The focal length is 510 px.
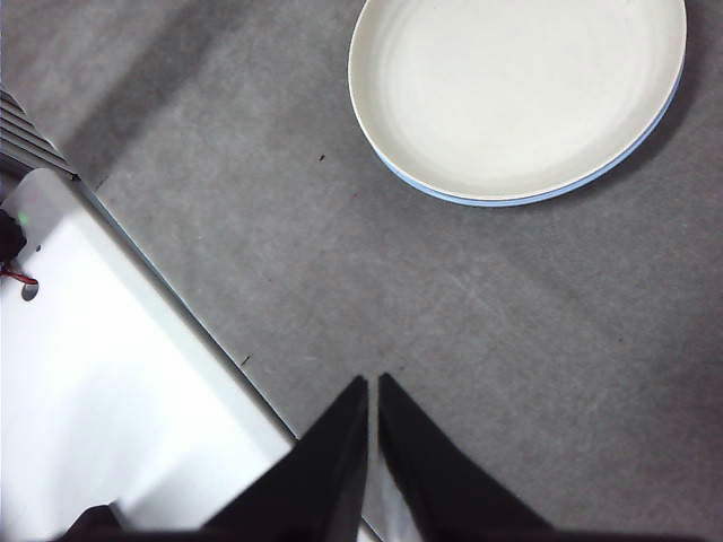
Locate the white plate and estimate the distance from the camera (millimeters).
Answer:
(519, 92), 332 millimeters

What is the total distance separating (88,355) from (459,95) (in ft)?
1.114

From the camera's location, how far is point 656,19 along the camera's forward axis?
0.974ft

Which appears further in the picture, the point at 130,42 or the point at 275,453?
the point at 130,42

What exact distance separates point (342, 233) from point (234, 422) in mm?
149

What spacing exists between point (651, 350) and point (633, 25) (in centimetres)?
19.4

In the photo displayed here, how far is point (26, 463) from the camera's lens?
1.293ft

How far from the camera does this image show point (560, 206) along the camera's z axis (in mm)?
313

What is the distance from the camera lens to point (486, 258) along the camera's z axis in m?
0.320

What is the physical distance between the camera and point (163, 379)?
372 millimetres

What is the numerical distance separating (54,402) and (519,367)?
0.351 m

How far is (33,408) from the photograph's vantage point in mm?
405

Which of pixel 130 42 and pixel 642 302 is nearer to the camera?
pixel 642 302

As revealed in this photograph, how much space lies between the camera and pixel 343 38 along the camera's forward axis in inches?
15.80

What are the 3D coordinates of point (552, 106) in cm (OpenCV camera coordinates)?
(11.4, -10.2, 32.1)

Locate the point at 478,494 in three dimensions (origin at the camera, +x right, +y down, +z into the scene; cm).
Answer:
(1.5, 3.2, 7.3)

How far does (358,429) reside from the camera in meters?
0.095
